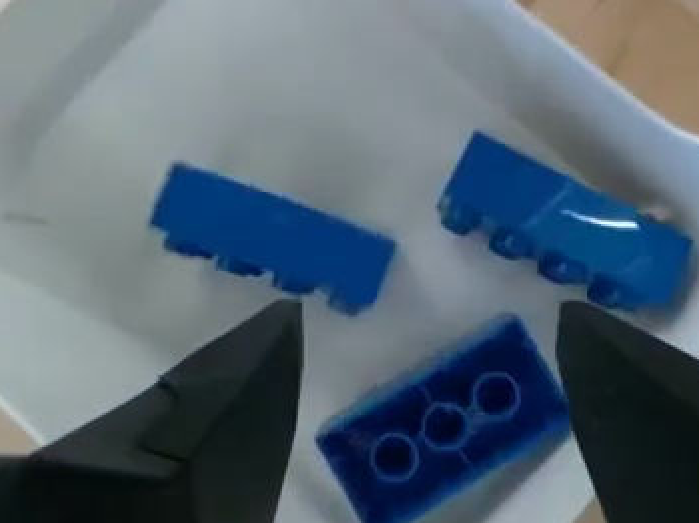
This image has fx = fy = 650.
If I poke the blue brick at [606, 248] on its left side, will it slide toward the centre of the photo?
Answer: No
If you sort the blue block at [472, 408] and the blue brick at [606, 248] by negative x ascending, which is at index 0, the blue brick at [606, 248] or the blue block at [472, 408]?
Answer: The blue brick
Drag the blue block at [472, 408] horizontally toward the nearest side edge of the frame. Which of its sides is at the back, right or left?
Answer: Left
